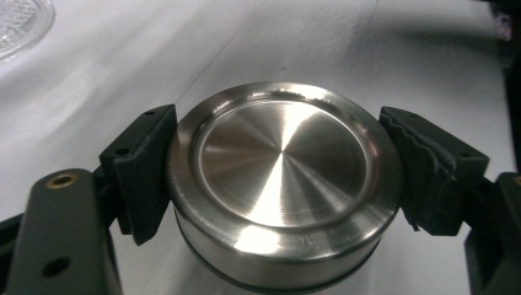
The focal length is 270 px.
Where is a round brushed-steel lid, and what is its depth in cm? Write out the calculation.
Pixel: (284, 169)
Edge pixels: (170, 186), (399, 186)
Size in the image = 399 − 170 = 229 px
True size ≈ 6.9 cm
Depth = focal length × true size / size in the image = 270 × 6.9 / 229 = 8.1 cm
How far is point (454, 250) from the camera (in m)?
0.126
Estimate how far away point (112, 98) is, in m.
0.162
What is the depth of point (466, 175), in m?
0.071
